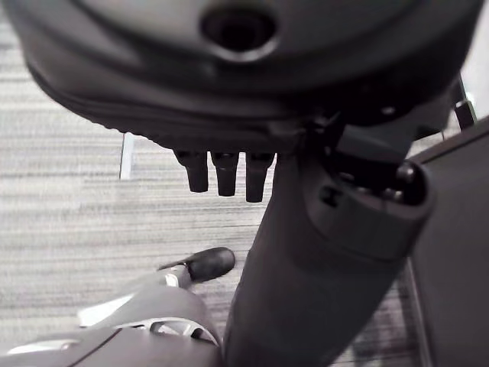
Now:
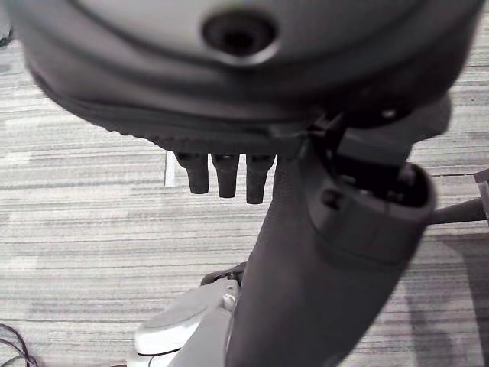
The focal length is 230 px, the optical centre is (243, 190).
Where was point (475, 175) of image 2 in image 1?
out of view
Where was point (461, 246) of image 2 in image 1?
out of view
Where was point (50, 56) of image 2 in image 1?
on the gripper
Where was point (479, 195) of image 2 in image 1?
out of view
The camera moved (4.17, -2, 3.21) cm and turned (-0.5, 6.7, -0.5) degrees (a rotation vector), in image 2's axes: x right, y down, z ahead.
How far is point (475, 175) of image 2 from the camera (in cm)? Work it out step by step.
In image 1: out of view, so can't triangulate
Depth by eye: about 56.7 cm
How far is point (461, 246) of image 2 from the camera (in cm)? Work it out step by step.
In image 1: out of view, so can't triangulate
Depth by eye: about 52.3 cm
